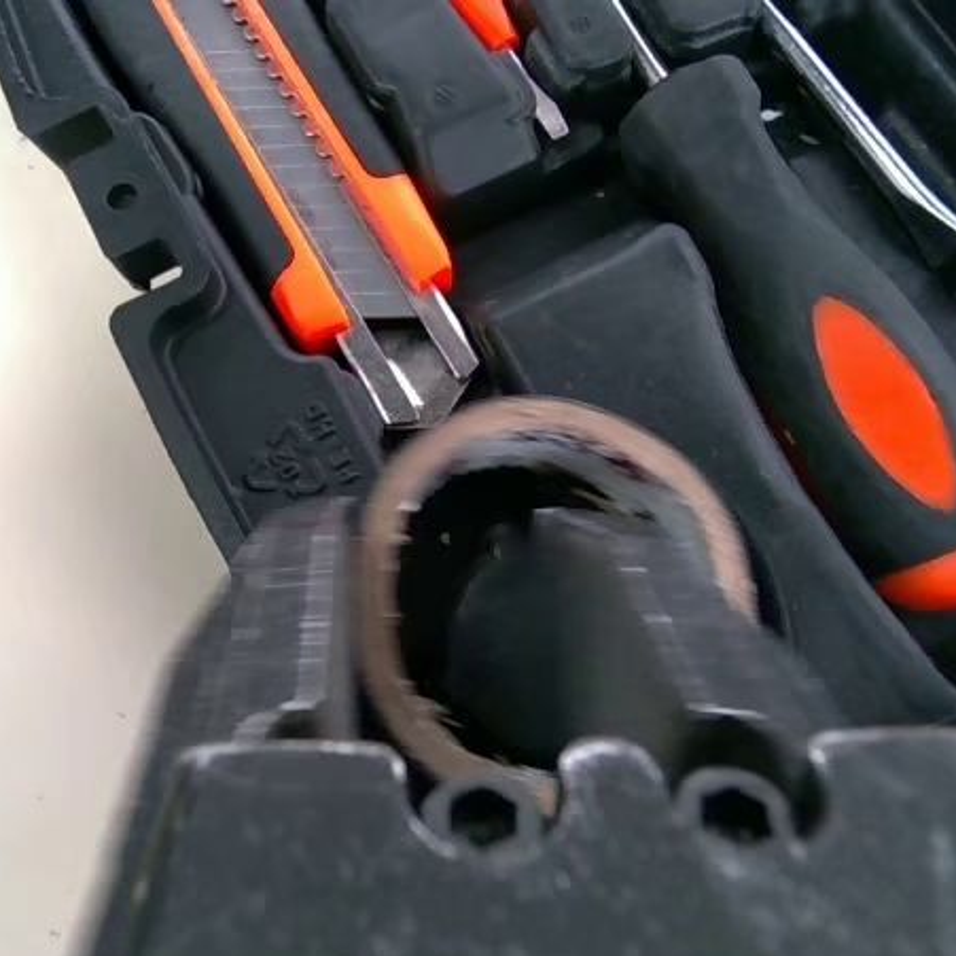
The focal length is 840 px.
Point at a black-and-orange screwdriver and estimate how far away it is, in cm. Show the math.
Pixel: (874, 412)
Edges: (733, 339), (867, 258)
Span in pixels = √((867 - 733)² + (339 - 258)²) = 157 px
True span ≈ 2.2 cm
Depth = focal length × true span / span in pixels = 840 × 2.2 / 157 = 11.8 cm
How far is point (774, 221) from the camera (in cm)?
12.5
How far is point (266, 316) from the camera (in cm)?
12.6
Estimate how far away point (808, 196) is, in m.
0.13
